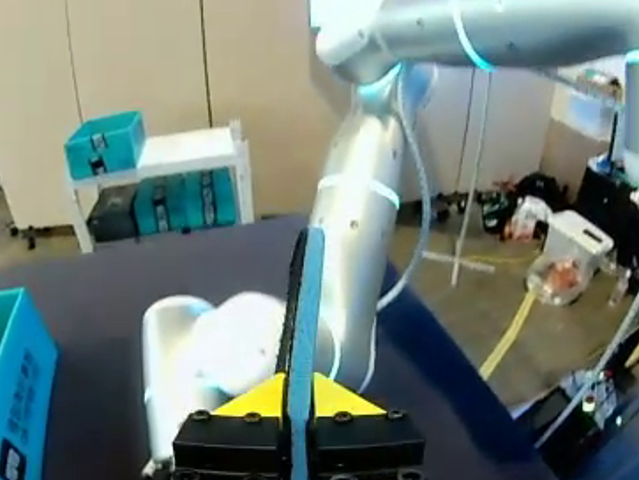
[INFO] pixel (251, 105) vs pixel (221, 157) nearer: pixel (221, 157)
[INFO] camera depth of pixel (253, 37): 161 centimetres
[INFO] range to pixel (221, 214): 160 centimetres
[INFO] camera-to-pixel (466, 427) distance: 43 centimetres
